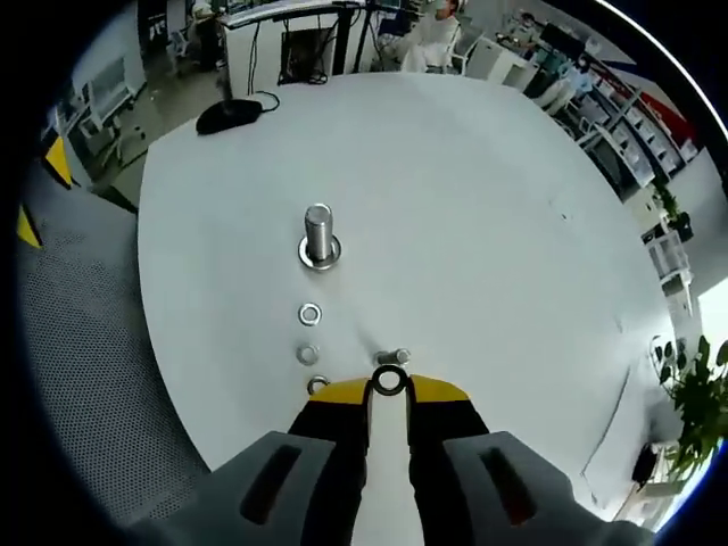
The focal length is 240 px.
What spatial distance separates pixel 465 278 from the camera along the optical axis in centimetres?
23.1

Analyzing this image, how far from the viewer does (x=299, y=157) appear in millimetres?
256

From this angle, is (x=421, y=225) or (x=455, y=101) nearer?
(x=421, y=225)

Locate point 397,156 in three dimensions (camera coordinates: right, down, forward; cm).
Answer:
(2.5, -15.2, 28.5)

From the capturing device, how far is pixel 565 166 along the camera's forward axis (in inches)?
16.79

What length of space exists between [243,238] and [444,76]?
0.659 meters

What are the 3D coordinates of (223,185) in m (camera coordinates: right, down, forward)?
(-0.179, -0.102, 0.223)

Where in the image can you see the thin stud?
[394, 358]

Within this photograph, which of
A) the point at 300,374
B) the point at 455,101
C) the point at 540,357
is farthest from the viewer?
the point at 455,101

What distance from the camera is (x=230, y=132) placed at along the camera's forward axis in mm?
261

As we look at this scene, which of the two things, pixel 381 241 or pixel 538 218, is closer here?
pixel 381 241

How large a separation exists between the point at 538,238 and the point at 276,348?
0.344 meters

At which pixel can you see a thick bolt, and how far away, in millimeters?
[319,234], 162 millimeters

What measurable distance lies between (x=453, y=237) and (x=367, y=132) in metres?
0.192

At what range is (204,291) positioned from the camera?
0.177m

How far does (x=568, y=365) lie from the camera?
0.216 meters

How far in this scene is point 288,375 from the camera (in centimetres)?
16.7

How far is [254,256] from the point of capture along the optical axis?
20.0cm

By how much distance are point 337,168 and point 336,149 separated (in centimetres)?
3.8

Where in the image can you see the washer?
[389, 381]
